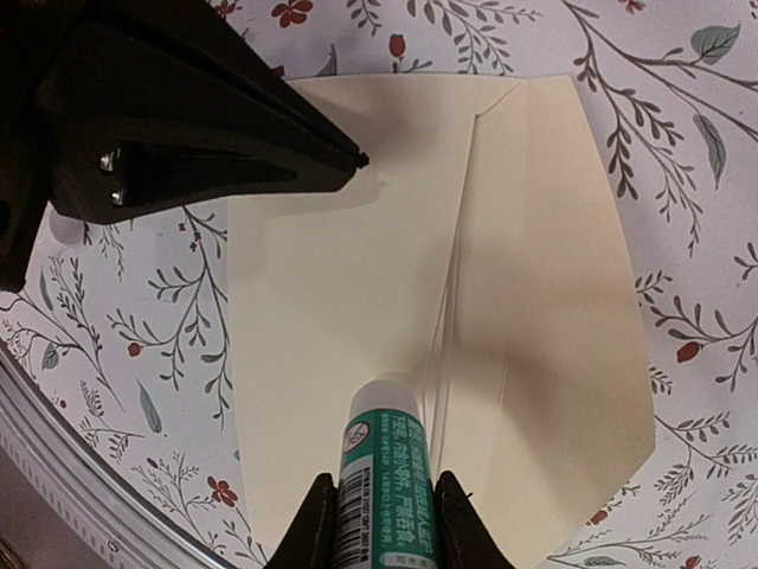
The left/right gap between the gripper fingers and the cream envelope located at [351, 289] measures 0.012 m to the left.
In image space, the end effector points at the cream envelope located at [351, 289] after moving up.
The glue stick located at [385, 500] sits 0.022 m from the gripper's fingertips.
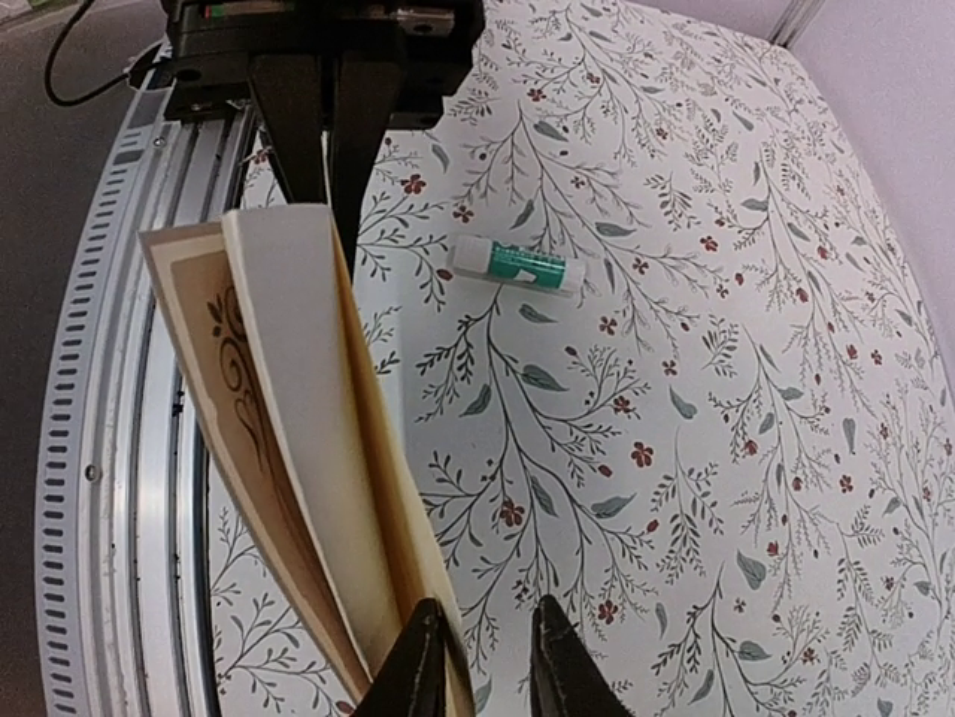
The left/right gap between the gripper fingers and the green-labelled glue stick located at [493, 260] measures 0.009 m to the right.
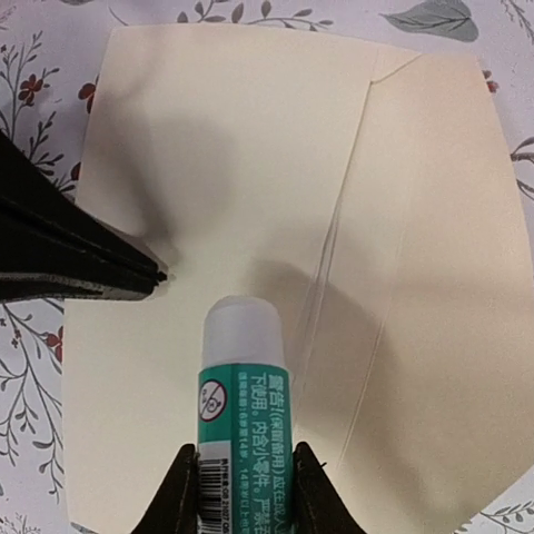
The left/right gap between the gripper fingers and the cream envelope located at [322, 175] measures 0.023 m to the right.
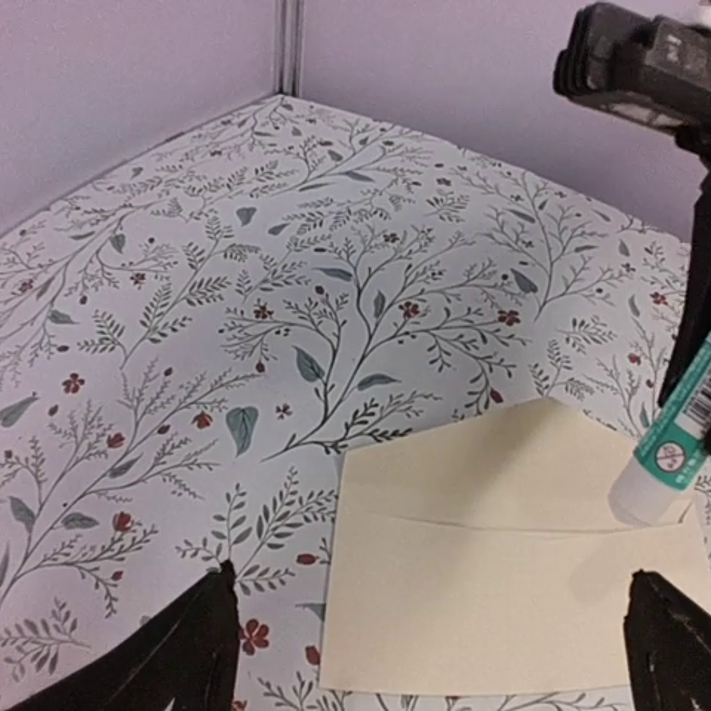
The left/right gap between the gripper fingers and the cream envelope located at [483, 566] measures 0.026 m to the right.
